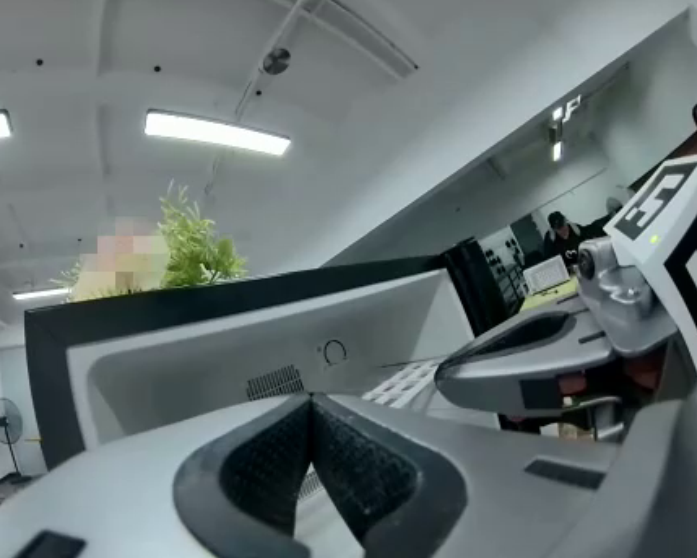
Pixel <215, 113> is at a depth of two hundred five centimetres.
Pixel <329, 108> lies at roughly two hundred sixty-eight centimetres from the camera.
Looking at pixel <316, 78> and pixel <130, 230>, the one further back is pixel <130, 230>.
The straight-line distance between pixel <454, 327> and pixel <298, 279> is twenty-four centimetres.
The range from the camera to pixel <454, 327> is thirty-two centimetres.
